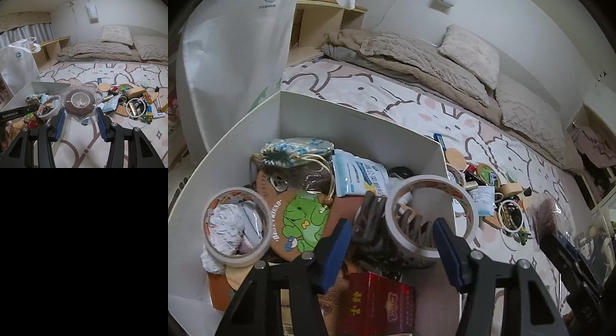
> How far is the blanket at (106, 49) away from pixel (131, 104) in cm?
The distance from the blanket at (106, 49) to pixel (131, 104) is 64.4 centimeters.
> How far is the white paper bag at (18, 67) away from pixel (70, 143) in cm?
The distance from the white paper bag at (18, 67) to pixel (70, 143) is 47.3 centimeters.
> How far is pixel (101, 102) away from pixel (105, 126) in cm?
The distance from pixel (101, 102) to pixel (105, 126) is 26.0 centimeters.
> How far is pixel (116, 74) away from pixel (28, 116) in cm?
The distance from pixel (116, 74) to pixel (28, 116) is 54.4 centimeters.
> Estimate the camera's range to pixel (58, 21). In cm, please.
Pixel (58, 21) is at a depth of 102.2 centimeters.
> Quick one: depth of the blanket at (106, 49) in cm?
The distance from the camera to the blanket at (106, 49) comes out to 74.3 centimeters.
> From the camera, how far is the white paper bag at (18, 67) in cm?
From where the picture was taken, the white paper bag at (18, 67) is about 34.3 centimeters away.
